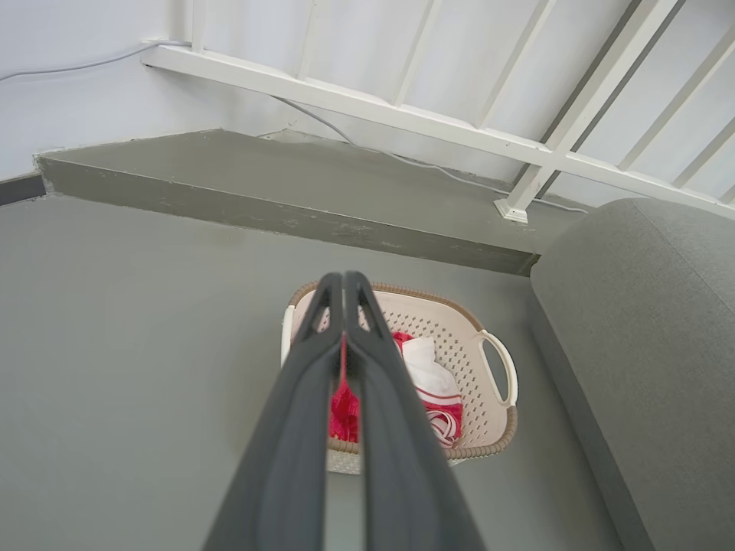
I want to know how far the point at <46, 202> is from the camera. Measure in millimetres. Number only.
608
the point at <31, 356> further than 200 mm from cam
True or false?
true
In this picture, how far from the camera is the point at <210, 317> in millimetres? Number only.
571
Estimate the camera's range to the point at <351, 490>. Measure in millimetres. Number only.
466
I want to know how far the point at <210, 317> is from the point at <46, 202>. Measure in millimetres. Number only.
388
